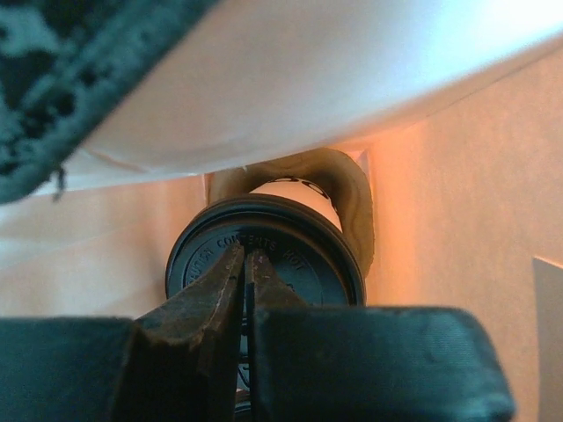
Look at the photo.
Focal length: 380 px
Q: What's the distance to the surface at (146, 244) from the camera position?
A: It's roughly 244 mm from the lens.
Q: Find the distance between the surface at (380, 184) and the camera.
A: 248 mm from the camera.
Q: distance from camera to the surface at (98, 204)?
A: Approximately 218 mm.
Q: I need the actual distance from the surface at (80, 240) to the surface at (98, 204), not the on-screen one.
A: Around 24 mm, point to point.
Q: If you measured straight from the surface at (414, 378) to the surface at (380, 184) with a ruler, what would you get?
A: Estimated: 225 mm.
Q: Which is the closer of the two, the surface at (80, 240) or the surface at (414, 378)?
A: The surface at (414, 378) sits closer.
Q: Who's farther from the camera here, the surface at (92, 343) or the surface at (388, 289)?
A: The farther one is the surface at (388, 289).
